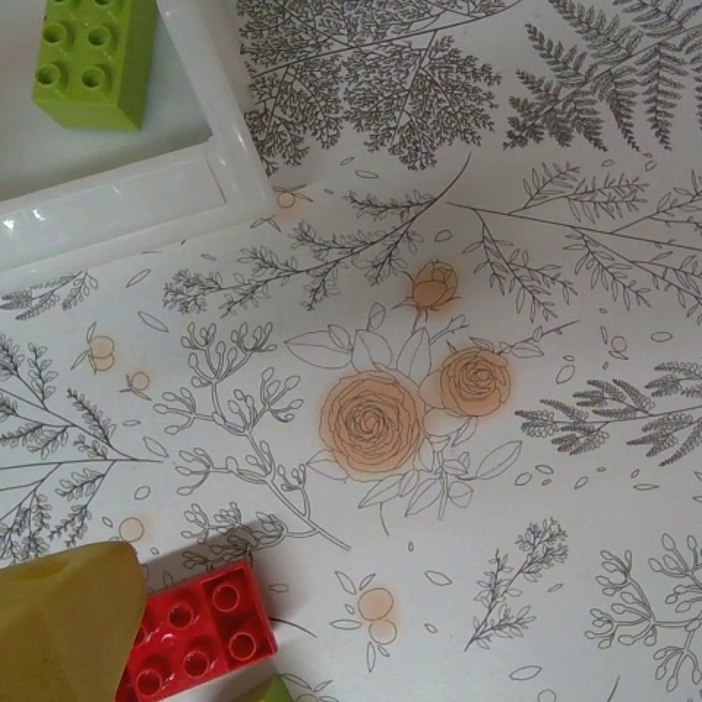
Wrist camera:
Should a planner that only sees the right half of the picture be able to grasp the translucent white tray seen at 50,201?
=> no
Where, right or left, would the translucent white tray seen at 50,201 be in a top-bottom flipped copy of the picture?
=> left
